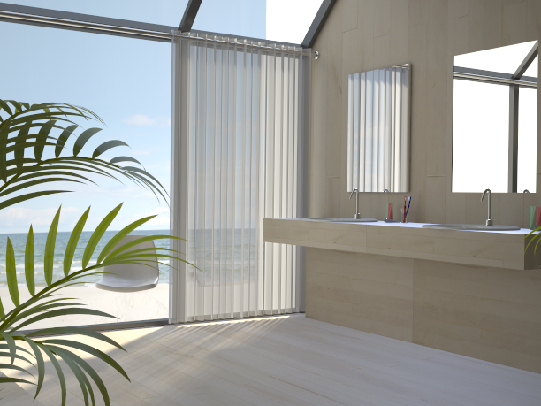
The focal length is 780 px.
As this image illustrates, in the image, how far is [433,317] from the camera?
193 inches

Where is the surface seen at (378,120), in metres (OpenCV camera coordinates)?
(0.77, -0.58, 5.53)

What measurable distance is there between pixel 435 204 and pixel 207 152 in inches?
66.9

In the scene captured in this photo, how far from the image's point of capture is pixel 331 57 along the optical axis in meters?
6.04

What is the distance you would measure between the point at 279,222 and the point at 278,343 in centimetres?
101

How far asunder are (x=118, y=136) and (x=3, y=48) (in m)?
2.71

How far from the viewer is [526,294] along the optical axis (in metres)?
4.31

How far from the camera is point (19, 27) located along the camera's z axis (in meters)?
14.9

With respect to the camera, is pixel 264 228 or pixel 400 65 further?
pixel 264 228

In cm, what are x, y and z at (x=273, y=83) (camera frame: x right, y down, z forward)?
(2, -91, 597)

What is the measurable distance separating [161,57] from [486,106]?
11.9 metres

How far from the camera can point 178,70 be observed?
5.54 metres

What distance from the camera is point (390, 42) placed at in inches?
215

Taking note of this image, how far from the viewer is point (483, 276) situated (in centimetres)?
457

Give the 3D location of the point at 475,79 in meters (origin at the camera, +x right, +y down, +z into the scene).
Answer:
(1.26, -0.76, 4.81)

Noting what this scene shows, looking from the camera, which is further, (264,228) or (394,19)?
(264,228)

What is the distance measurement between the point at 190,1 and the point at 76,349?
8.24ft

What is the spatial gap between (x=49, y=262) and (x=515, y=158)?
366 cm

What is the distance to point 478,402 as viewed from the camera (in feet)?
11.9

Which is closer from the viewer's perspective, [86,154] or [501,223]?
[501,223]

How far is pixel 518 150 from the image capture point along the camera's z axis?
453 centimetres

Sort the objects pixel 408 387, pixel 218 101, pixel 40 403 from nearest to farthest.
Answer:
pixel 40 403
pixel 408 387
pixel 218 101

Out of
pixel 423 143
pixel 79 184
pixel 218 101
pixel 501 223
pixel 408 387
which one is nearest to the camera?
pixel 408 387
